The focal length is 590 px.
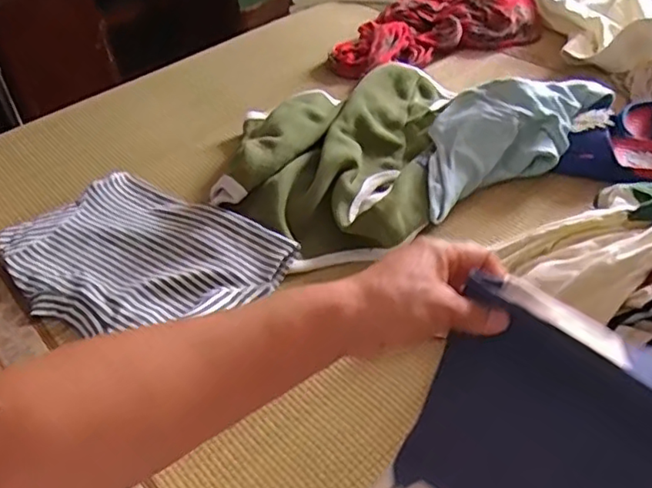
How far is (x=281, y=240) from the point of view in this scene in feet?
2.137

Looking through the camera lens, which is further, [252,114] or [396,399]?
[252,114]

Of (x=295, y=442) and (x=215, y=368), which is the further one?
(x=295, y=442)

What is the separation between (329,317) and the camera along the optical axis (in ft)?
1.155

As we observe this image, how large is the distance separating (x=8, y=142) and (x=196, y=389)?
708 mm

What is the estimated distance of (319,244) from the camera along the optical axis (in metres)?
0.667

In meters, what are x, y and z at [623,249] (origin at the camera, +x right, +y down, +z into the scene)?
(0.247, 0.004, 0.511)

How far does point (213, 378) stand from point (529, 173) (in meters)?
0.545

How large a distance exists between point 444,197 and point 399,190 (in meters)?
0.054

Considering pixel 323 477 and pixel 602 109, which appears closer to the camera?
pixel 323 477

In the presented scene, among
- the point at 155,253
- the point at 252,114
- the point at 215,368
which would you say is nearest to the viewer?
the point at 215,368

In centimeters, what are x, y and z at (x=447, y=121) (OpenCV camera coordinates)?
(14.5, -14.6, 72.0)

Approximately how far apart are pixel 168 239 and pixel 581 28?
2.357 feet

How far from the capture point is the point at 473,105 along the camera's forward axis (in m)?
0.722

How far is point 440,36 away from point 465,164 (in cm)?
38.4

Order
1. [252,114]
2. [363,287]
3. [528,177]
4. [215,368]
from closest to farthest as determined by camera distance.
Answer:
[215,368], [363,287], [528,177], [252,114]

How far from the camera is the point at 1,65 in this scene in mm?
1405

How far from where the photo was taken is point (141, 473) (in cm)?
31.4

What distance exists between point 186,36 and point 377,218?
1.327 metres

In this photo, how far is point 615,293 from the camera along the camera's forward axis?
1.615ft

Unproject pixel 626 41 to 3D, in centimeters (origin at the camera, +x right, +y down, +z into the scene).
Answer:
(43.5, -29.6, 89.3)

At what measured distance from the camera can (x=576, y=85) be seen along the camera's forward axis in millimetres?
766

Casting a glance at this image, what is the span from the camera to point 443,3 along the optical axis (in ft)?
3.446
